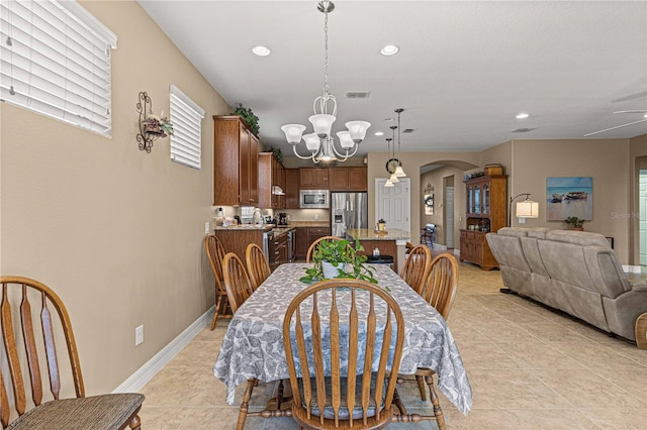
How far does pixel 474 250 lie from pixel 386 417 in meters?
6.94

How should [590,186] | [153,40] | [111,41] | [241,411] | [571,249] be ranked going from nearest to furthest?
1. [241,411]
2. [111,41]
3. [153,40]
4. [571,249]
5. [590,186]

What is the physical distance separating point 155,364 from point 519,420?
97.0 inches

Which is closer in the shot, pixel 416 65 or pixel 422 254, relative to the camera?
pixel 422 254

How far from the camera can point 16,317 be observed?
5.00 feet

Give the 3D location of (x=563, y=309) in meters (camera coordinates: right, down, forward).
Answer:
(2.64, 1.04, 3.89)

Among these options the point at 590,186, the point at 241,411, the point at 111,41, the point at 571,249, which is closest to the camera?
the point at 241,411

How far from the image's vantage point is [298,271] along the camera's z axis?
2838 mm

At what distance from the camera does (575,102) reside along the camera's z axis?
185 inches

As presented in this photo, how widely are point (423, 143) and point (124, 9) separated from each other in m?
6.11

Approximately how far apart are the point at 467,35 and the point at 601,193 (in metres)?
6.05

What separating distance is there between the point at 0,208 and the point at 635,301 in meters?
4.43

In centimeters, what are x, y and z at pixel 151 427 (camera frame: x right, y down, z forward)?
(-96, 118, 197)

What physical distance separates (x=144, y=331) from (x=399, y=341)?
1.97 m

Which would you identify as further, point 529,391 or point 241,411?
point 529,391

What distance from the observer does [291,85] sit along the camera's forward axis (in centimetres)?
398

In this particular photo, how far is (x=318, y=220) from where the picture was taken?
8734 millimetres

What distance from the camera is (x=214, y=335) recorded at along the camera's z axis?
11.4 ft

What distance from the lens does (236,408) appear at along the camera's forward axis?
85.4 inches

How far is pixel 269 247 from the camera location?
14.4 ft

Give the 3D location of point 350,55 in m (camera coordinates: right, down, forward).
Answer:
(0.24, -1.46, 3.23)

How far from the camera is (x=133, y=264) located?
7.84ft

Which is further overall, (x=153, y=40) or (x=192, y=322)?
(x=192, y=322)
